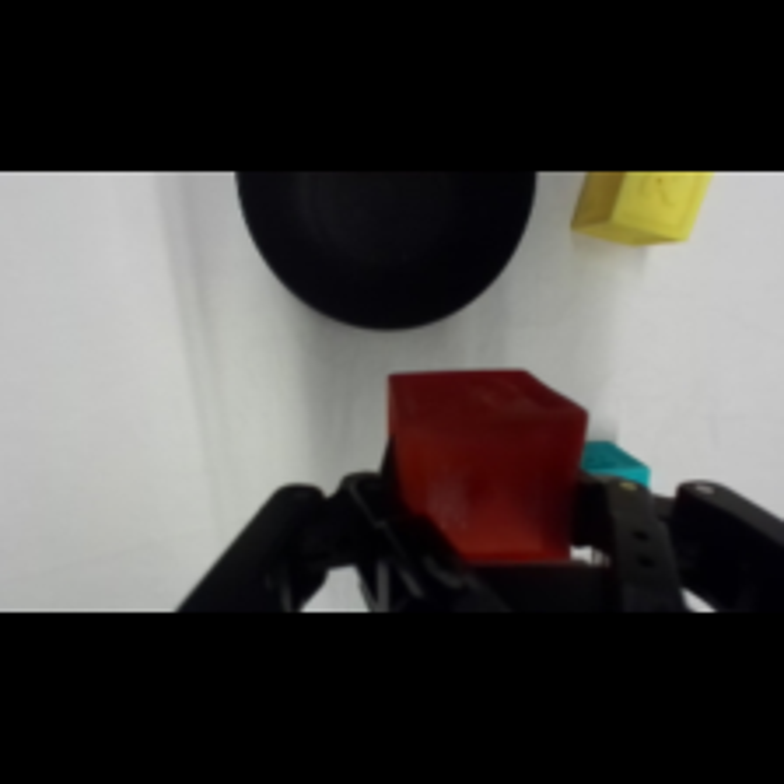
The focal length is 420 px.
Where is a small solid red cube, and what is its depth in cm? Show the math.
Pixel: (491, 460)
Endpoints: (397, 467), (579, 467)
Apparent span = 579 - 397 = 182 px
True span ≈ 5.3 cm
Depth = focal length × true span / apparent span = 420 × 5.3 / 182 = 12.2 cm
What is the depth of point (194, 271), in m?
0.31
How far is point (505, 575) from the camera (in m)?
0.09
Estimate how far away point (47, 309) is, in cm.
31.3
